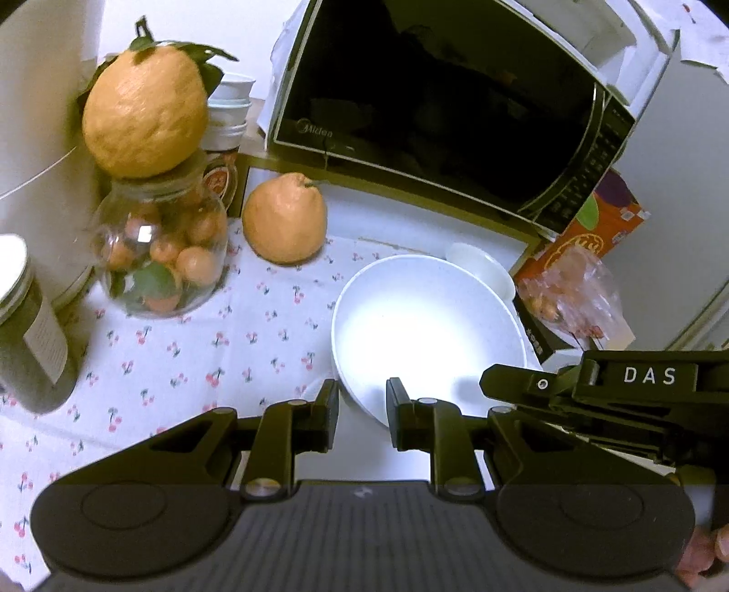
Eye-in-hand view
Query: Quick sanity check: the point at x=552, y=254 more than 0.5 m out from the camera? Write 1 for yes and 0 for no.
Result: 1
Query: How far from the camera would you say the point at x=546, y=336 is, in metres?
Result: 0.629
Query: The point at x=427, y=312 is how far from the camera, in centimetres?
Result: 22.0
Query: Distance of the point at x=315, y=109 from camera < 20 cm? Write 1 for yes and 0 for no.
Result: 0
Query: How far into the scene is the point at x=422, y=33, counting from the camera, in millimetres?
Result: 241
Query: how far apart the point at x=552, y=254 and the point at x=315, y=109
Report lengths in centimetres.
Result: 59.9
